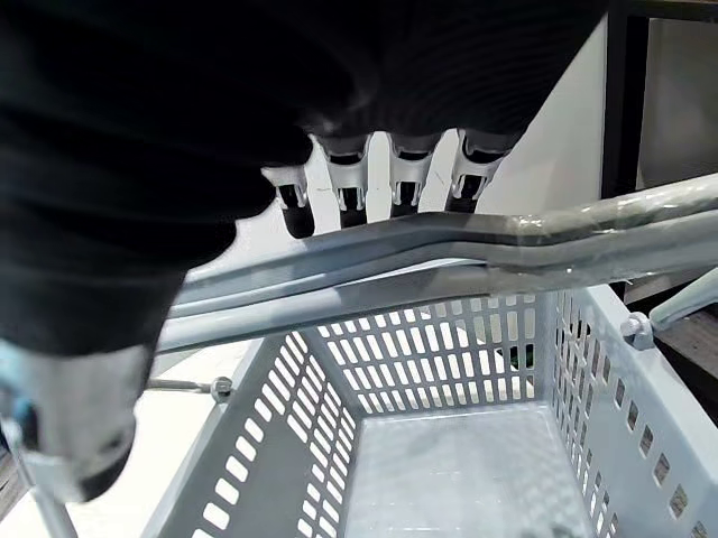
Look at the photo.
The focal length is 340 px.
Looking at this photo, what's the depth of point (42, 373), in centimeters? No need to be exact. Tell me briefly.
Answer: Measured from the camera, point (42, 373) is 8 cm away.
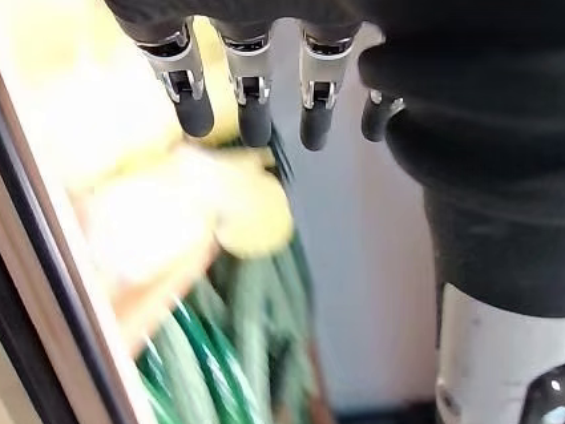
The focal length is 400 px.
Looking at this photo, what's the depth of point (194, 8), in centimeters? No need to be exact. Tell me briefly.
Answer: Measured from the camera, point (194, 8) is 9 cm away.
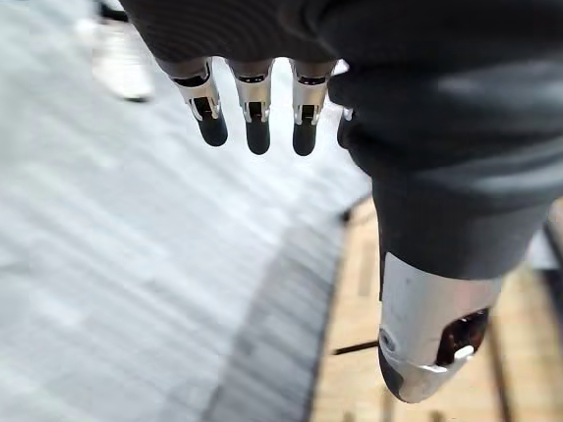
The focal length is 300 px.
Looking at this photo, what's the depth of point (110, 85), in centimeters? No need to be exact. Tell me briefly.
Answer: Measured from the camera, point (110, 85) is 73 cm away.
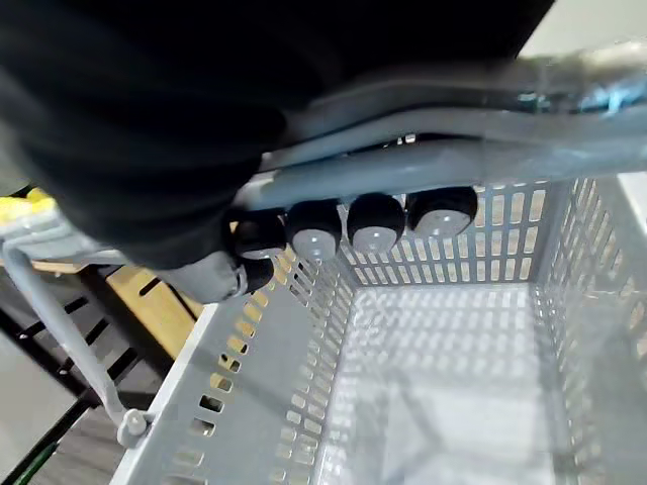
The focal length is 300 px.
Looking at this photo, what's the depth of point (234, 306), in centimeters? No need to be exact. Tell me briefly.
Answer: Measured from the camera, point (234, 306) is 24 cm away.
